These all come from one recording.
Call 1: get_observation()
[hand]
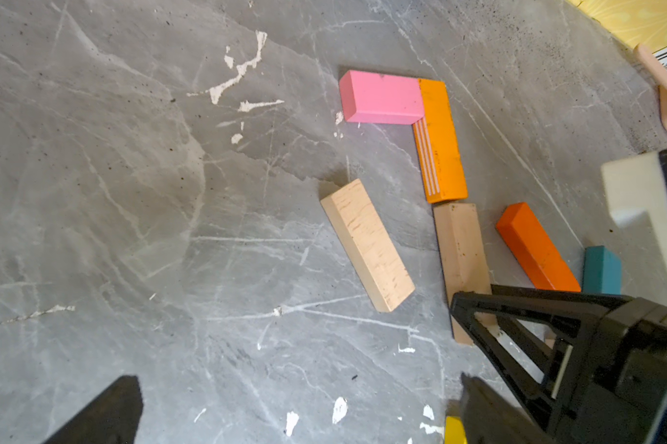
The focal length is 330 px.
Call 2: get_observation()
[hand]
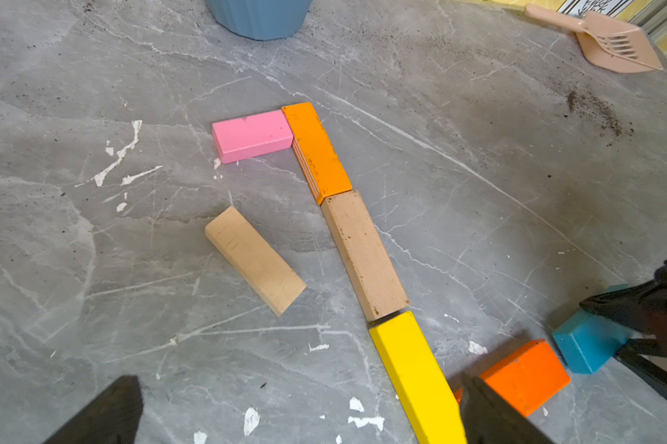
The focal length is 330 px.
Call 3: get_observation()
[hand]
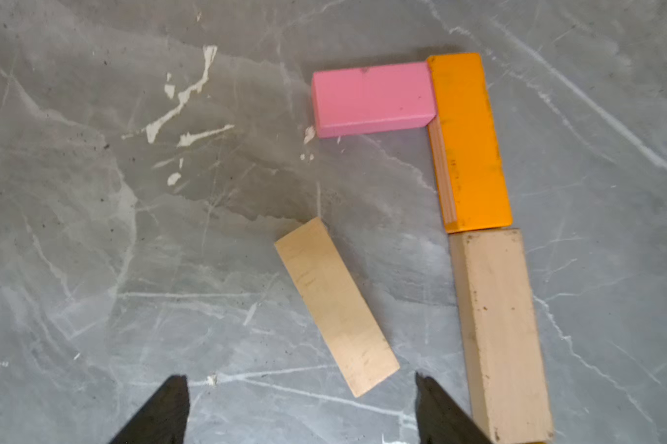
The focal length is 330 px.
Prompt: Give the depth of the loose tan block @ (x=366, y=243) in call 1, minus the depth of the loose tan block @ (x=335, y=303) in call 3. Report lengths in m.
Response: 0.046 metres

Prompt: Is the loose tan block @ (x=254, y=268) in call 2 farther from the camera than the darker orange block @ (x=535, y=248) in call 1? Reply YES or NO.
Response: NO

